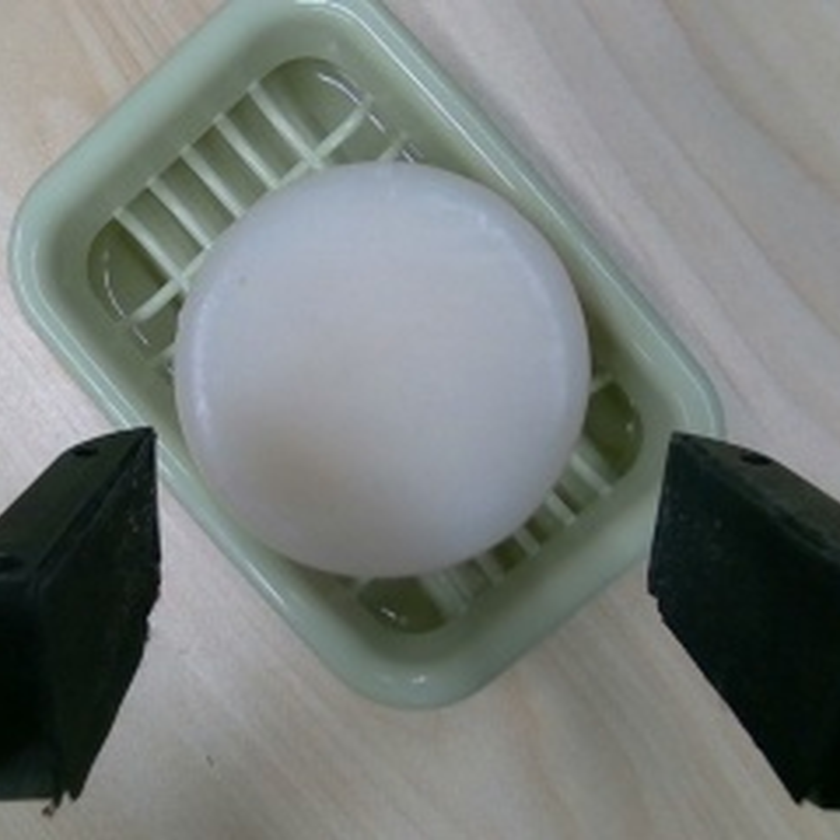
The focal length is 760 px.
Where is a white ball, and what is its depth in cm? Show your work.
Pixel: (379, 362)
Opposite edges: (176, 371), (586, 371)
Apparent size = 586 − 176 = 410 px
Actual size ≈ 6.4 cm
Depth = focal length × actual size / apparent size = 760 × 6.4 / 410 = 11.9 cm
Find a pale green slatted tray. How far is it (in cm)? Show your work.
Pixel: (302, 89)
Opposite edges: (138, 88), (584, 595)
Apparent size = √((584 − 138)² + (595 − 88)²) = 675 px
Actual size ≈ 11.9 cm
Depth = focal length × actual size / apparent size = 760 × 11.9 / 675 = 13.4 cm
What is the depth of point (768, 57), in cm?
15.5
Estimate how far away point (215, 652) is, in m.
0.17
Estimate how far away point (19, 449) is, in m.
0.17
